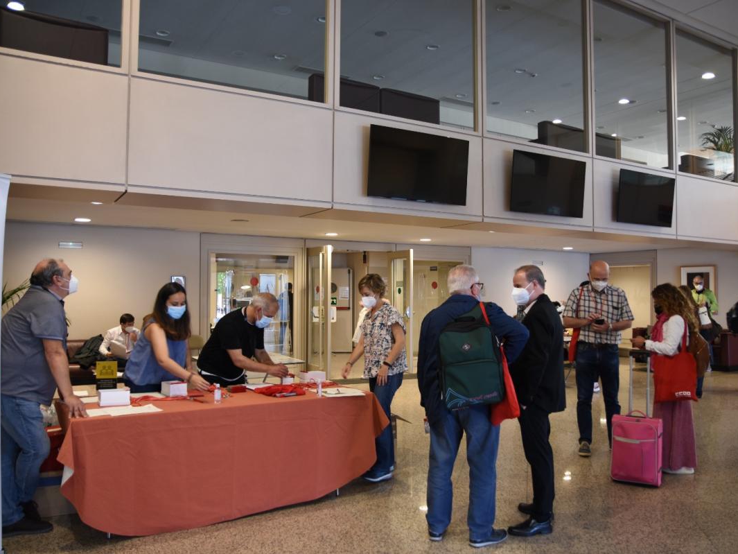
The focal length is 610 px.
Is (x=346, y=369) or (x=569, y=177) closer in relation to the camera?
(x=346, y=369)

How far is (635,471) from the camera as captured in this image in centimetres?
463

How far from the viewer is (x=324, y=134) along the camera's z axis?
18.2 ft

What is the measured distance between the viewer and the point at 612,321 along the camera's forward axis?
17.5ft

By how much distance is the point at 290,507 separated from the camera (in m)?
4.26

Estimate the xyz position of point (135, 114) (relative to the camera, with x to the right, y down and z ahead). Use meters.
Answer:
(-1.80, -1.26, 4.74)

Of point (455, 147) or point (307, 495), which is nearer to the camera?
point (307, 495)

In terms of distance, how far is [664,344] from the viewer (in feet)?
15.6

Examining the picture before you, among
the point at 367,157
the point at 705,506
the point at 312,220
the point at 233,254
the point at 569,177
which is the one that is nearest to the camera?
the point at 705,506

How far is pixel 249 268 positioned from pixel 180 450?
6.97 meters

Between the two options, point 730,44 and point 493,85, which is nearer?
point 493,85

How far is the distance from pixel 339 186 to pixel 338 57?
123 centimetres

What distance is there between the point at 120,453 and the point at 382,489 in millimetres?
1948

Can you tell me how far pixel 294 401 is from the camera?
4.18 metres

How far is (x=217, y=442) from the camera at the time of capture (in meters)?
3.89

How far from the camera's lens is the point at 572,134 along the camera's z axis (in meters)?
7.51

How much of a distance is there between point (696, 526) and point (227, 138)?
4.47 meters

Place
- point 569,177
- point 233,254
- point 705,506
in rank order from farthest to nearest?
point 233,254
point 569,177
point 705,506

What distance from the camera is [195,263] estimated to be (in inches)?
393

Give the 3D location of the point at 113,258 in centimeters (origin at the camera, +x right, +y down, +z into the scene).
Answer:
(-391, -29, 942)

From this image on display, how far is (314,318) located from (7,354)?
7.15 metres

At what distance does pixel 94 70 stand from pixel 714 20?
26.5 feet

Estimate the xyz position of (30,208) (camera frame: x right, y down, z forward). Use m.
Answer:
(-4.11, -0.83, 7.49)
